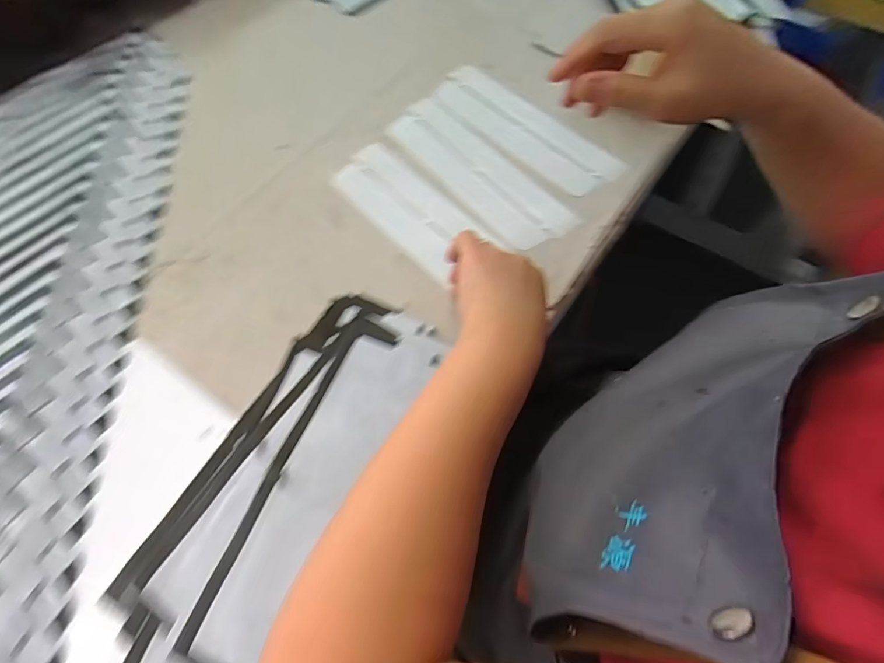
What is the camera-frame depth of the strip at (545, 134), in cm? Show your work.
Opposite edges: (446, 77), (608, 181)
Actual size parallel to the image plane ≈ 20.3 cm
Apparent size = √((608 - 446)² + (181 - 77)²) = 193 px
Focal length ≈ 450 px
Distance = focal length × actual size / apparent size = 450 × 20.3 / 193 = 47.3 cm
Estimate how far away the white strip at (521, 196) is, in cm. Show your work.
Opposite edges: (408, 110), (563, 234)
Actual size parallel to the image plane ≈ 20.0 cm
Apparent size = √((563 - 408)² + (234 - 110)²) = 198 px
Distance = focal length × actual size / apparent size = 450 × 20.0 / 198 = 45.5 cm
